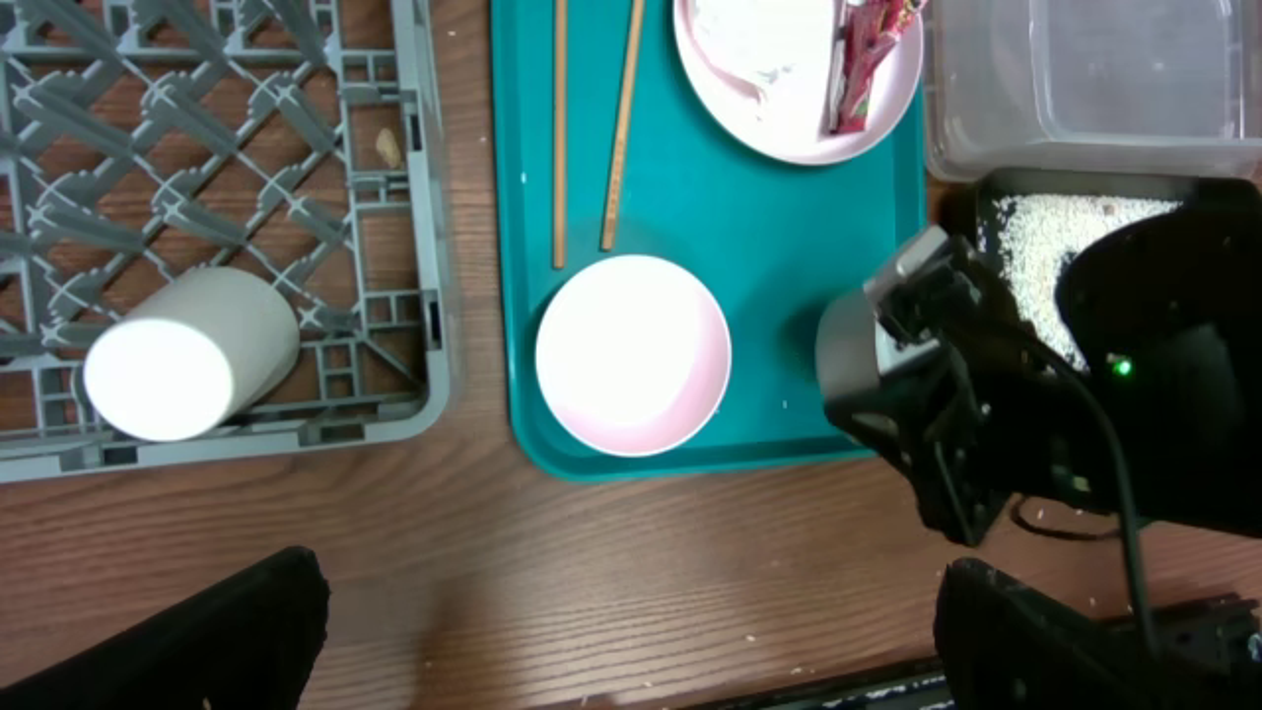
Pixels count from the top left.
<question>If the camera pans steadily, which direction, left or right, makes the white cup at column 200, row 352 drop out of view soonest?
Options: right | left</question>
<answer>right</answer>
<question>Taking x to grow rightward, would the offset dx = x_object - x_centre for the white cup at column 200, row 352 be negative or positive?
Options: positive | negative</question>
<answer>negative</answer>
